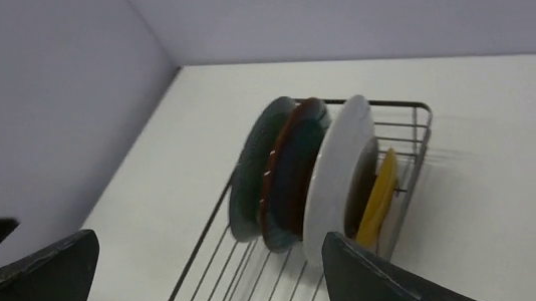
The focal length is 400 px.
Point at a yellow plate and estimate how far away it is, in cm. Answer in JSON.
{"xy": [382, 190], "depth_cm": 43.8}
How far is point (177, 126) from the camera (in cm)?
89.5
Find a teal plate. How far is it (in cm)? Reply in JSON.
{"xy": [258, 146], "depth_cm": 46.9}
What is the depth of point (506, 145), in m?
0.521
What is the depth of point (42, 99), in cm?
84.6
